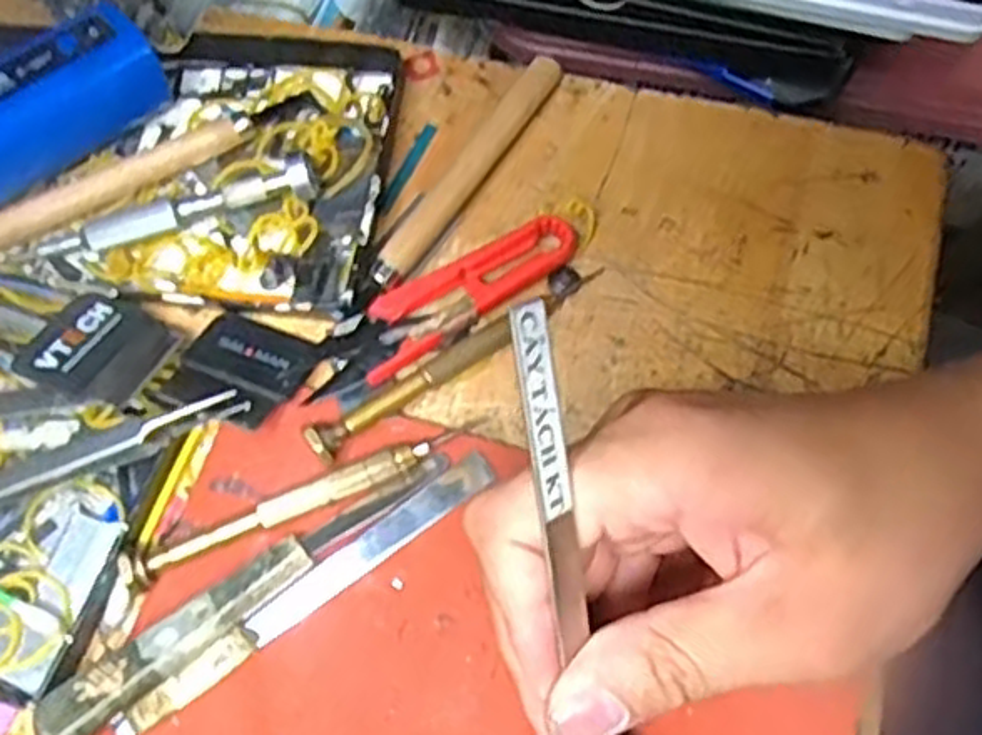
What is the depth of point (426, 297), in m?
0.31
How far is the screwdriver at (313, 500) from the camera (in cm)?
28.8
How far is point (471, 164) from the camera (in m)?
0.32
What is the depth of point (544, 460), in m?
0.21
